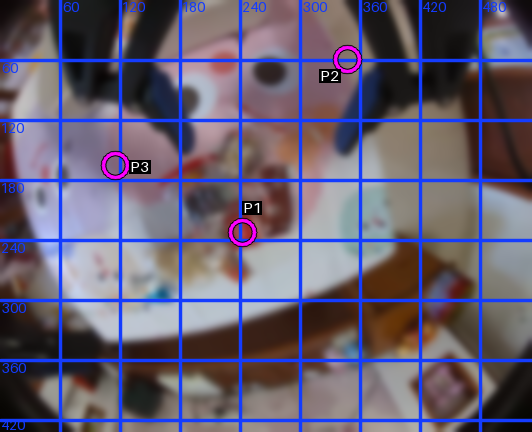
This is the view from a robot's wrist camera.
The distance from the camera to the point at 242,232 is 223 millimeters.
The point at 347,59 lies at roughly 787 millimeters from the camera.
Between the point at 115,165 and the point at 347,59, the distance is 1089 millimeters.
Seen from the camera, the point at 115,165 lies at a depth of 218 millimeters.
